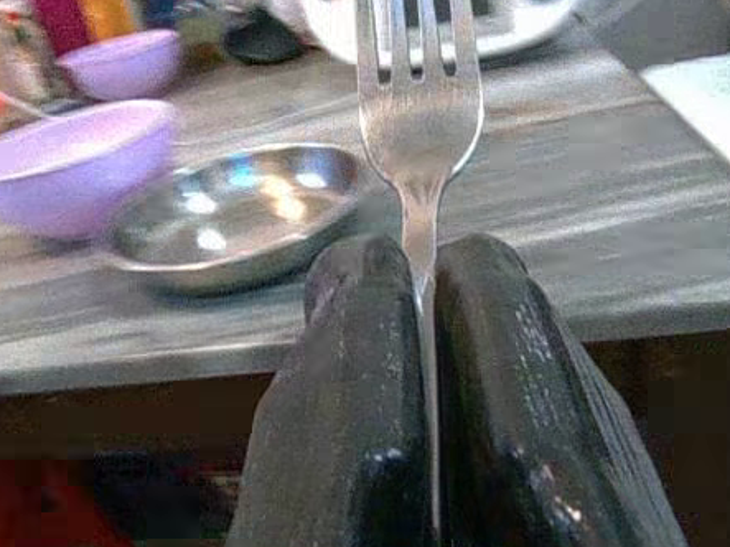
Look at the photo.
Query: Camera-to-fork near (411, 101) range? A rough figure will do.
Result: About 12 cm from the camera.
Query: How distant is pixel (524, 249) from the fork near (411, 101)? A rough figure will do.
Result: That's roughly 21 cm.
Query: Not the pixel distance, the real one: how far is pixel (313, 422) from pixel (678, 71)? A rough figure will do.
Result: They're about 55 cm apart.
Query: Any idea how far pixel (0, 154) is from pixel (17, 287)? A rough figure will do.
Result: Roughly 12 cm.
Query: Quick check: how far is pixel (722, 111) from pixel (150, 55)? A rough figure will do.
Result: Looks like 58 cm.
